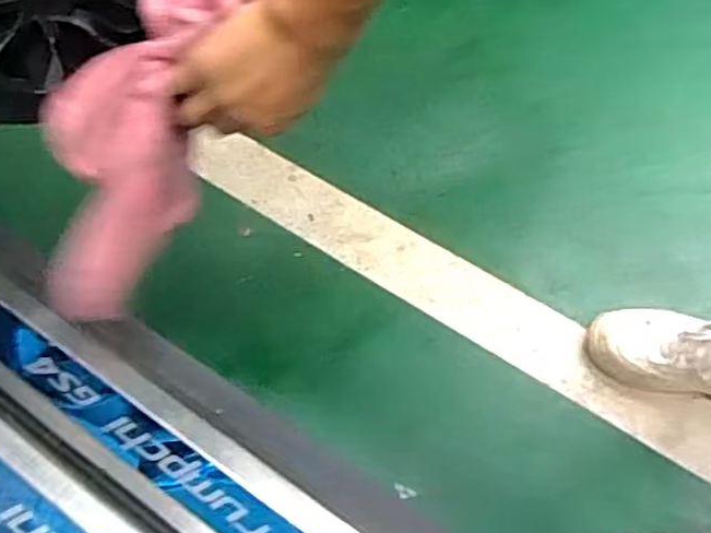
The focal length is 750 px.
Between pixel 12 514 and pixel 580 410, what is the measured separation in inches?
28.52

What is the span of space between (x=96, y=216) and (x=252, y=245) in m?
0.560

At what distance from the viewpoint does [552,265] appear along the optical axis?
1078 mm

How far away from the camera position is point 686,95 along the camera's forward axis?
1.248 meters

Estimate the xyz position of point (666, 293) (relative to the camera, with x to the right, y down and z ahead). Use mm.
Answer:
(429, 33, 1067)

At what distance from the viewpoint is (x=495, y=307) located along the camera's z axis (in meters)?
1.037

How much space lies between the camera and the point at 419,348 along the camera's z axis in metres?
1.002

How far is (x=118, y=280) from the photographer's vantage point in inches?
20.91

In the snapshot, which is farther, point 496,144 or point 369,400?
point 496,144

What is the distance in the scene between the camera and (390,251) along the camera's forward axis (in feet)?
3.520

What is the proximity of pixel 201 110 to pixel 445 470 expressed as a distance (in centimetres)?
59.7

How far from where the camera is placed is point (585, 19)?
4.289 ft

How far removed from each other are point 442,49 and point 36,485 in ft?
3.264

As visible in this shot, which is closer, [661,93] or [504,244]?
[504,244]

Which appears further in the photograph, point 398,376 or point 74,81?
point 398,376

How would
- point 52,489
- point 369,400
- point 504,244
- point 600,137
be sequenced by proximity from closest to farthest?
point 52,489, point 369,400, point 504,244, point 600,137

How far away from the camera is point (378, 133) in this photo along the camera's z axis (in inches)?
45.63

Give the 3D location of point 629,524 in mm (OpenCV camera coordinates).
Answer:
(318, 296, 933)

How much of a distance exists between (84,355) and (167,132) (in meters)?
0.185

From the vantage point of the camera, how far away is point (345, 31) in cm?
42.2

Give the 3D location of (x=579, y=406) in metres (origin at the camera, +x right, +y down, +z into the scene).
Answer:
(0.281, 0.173, 0.988)

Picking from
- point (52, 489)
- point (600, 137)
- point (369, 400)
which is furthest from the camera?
point (600, 137)

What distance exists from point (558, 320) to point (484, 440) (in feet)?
0.663
